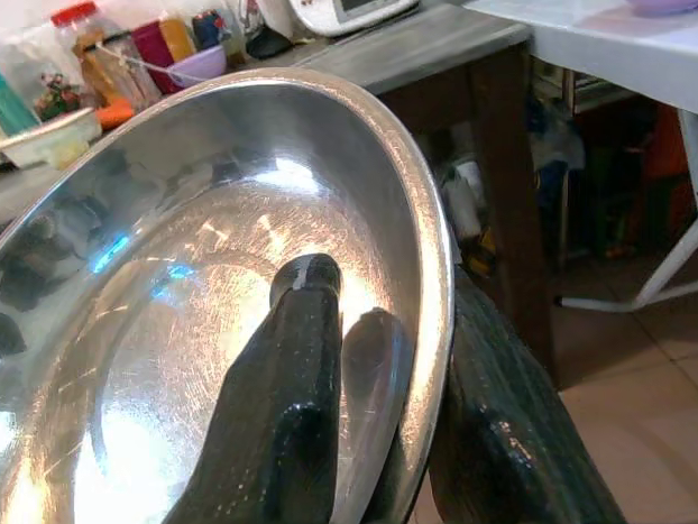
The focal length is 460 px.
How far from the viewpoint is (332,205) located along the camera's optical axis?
134 millimetres

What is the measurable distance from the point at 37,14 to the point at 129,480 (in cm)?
133.9

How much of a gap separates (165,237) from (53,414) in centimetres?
7.0

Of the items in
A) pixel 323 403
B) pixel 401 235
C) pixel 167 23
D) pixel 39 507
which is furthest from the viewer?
pixel 167 23

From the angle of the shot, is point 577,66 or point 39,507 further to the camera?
point 577,66

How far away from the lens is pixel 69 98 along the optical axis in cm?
104.1

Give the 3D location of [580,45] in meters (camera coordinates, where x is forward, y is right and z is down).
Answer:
(0.430, 0.222, -0.208)

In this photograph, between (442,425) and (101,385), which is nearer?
(442,425)

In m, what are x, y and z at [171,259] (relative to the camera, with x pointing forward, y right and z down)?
(0.166, -0.065, -0.001)

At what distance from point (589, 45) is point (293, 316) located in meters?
0.462

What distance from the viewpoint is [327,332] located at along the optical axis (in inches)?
2.86

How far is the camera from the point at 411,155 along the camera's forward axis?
0.091 metres

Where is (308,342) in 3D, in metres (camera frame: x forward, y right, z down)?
(0.069, -0.006, 0.012)

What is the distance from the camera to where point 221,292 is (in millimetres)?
145

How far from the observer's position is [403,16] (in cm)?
83.8

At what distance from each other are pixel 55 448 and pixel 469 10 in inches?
29.02

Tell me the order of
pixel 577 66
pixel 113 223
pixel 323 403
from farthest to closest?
pixel 577 66 → pixel 113 223 → pixel 323 403

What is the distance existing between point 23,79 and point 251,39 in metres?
0.599

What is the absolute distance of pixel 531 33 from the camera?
509mm

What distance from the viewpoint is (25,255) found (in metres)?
0.163

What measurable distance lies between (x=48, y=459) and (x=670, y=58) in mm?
422

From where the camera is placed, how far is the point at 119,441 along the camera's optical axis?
13.5 cm

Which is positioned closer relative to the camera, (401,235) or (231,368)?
(231,368)
